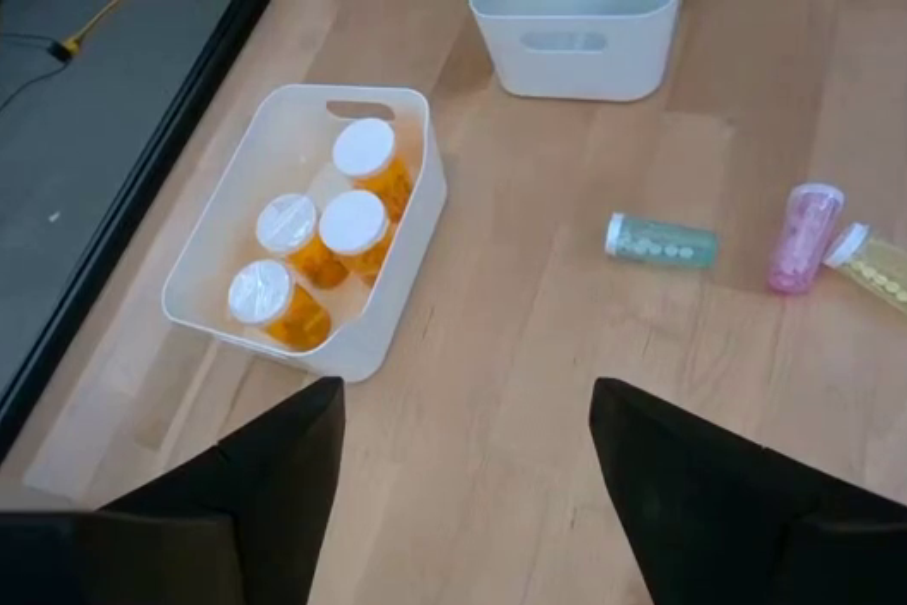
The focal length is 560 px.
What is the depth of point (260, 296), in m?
0.359
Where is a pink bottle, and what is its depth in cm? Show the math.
Position in the image: (815, 203)
Opposite edges: (780, 290), (823, 183)
Apparent span = √((823 − 780)² + (290 − 183)²) = 115 px
Real span ≈ 6.8 cm
Distance = focal length × real span ÷ apparent span = 560 × 6.8 ÷ 115 = 33.1 cm
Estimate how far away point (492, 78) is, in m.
0.473
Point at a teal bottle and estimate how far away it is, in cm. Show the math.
Position in the image: (646, 241)
Opposite edges: (606, 232), (714, 254)
Apparent span = √((714 − 606)² + (254 − 232)²) = 110 px
Real span ≈ 6.6 cm
Distance = focal length × real span ÷ apparent span = 560 × 6.6 ÷ 110 = 33.6 cm
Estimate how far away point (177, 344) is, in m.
0.460
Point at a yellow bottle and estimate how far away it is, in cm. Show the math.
Position in the image: (368, 162)
Opposite edges: (358, 188), (396, 150)
Apparent span = √((396 − 358)² + (188 − 150)²) = 54 px
Real span ≈ 3.6 cm
Distance = focal length × real span ÷ apparent span = 560 × 3.6 ÷ 54 = 37.3 cm
